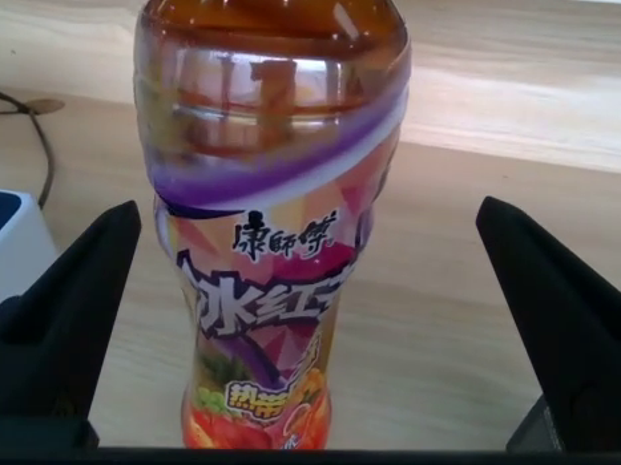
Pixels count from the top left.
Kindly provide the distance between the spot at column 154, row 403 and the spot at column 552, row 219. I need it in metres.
0.340m
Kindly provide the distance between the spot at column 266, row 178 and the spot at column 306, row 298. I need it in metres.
0.038m
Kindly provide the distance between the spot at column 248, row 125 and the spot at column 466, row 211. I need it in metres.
0.331m
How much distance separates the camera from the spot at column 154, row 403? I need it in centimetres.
21.4cm
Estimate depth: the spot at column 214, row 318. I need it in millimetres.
109mm
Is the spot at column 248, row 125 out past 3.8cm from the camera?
Yes
